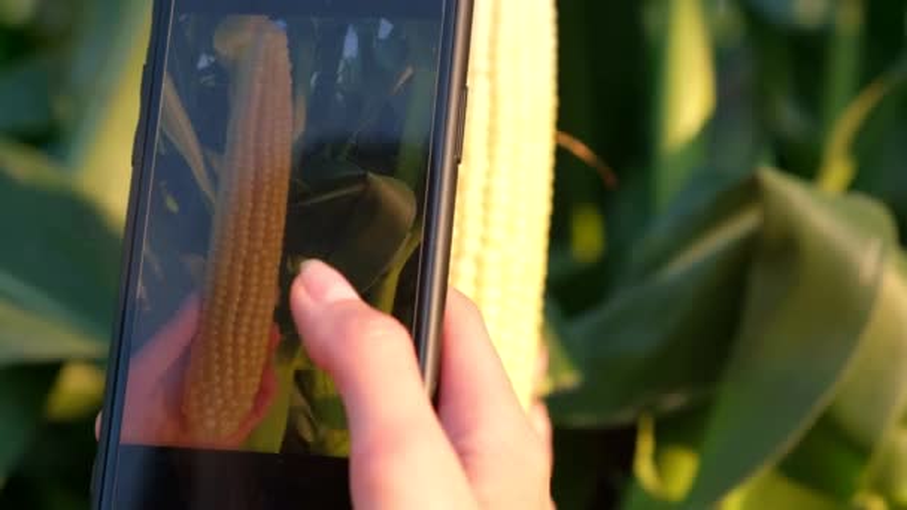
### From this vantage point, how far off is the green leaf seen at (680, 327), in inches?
30.3

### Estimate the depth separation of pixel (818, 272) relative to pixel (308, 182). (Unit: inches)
7.8

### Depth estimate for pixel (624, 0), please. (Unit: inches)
37.5

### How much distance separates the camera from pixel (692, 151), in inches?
33.5

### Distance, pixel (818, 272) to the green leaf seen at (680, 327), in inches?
2.7

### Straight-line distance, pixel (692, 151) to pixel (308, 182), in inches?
14.0

